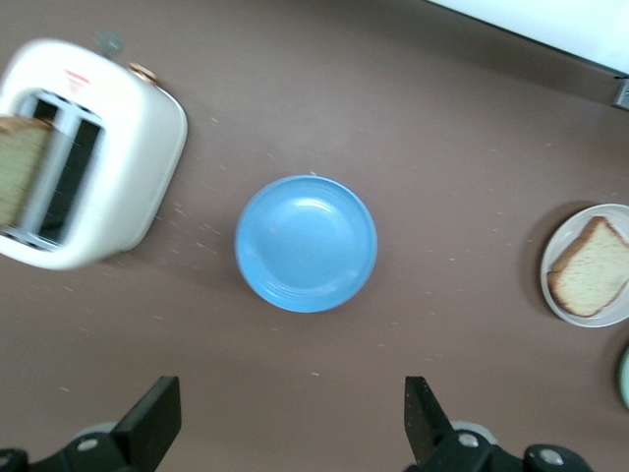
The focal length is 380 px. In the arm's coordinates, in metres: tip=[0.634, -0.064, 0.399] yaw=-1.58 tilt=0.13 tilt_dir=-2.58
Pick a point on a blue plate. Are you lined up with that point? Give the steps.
Blue plate: pixel (307, 240)
Spot straight below the gripper: (291, 230)
Gap right in the picture ≈ 0.022 m
Gap up in the picture ≈ -0.015 m
Picture right, in the arm's axes = (cos(yaw), sin(yaw)) = (cos(-1.58), sin(-1.58)) = (-0.009, -1.000)
Picture up, in the arm's axes = (-sin(yaw), cos(yaw)) = (1.000, -0.009)
Move = gap right * picture right + gap up * picture up = 0.022 * (-0.009, -1.000) + (-0.015) * (1.000, -0.009) = (-0.015, -0.022) m
Goal = tip + move = (0.634, -0.064) + (-0.015, -0.022) = (0.619, -0.086) m
Distance to move = sqrt((-0.015)^2 + (-0.022)^2) = 0.027 m
Lined up (within 0.02 m)? 0.027 >= 0.02, so no
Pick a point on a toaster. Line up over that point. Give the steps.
Toaster: pixel (116, 140)
Spot straight below the gripper: (291, 230)
Gap right in the picture ≈ -0.166 m
Gap up in the picture ≈ 0.119 m
Picture right, in the arm's axes = (cos(yaw), sin(yaw)) = (cos(-1.58), sin(-1.58)) = (-0.009, -1.000)
Picture up, in the arm's axes = (-sin(yaw), cos(yaw)) = (1.000, -0.009)
Move = gap right * picture right + gap up * picture up = -0.166 * (-0.009, -1.000) + 0.119 * (1.000, -0.009) = (0.120, 0.165) m
Goal = tip + move = (0.634, -0.064) + (0.120, 0.165) = (0.754, 0.101) m
Distance to move = sqrt(0.120^2 + 0.165^2) = 0.204 m
Lined up before moving (within 0.02 m)? 0.204 >= 0.02, so no
